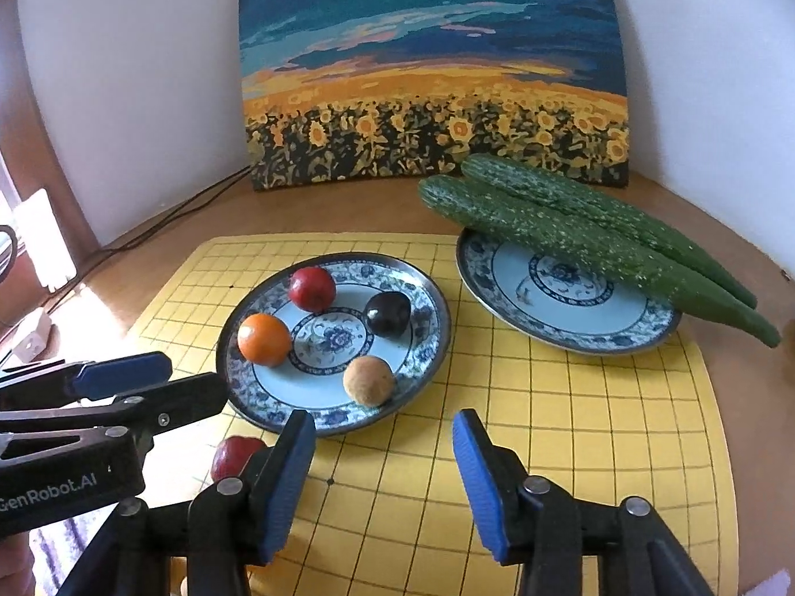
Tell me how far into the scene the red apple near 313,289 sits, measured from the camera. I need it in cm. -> The camera sees the red apple near 313,289 at a depth of 22.2cm.
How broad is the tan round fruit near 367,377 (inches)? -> A gripper closing on the tan round fruit near 367,377 needs an opening of about 1.0in.
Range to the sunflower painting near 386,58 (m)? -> The distance from the camera to the sunflower painting near 386,58 is 0.328m.
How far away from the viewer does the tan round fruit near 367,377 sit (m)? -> The tan round fruit near 367,377 appears at a camera distance of 0.170m.
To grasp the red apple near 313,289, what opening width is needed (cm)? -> Width-wise, the red apple near 313,289 comes in at 3.1cm.
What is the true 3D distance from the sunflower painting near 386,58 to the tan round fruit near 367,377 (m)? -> The sunflower painting near 386,58 and the tan round fruit near 367,377 are 0.374m apart.
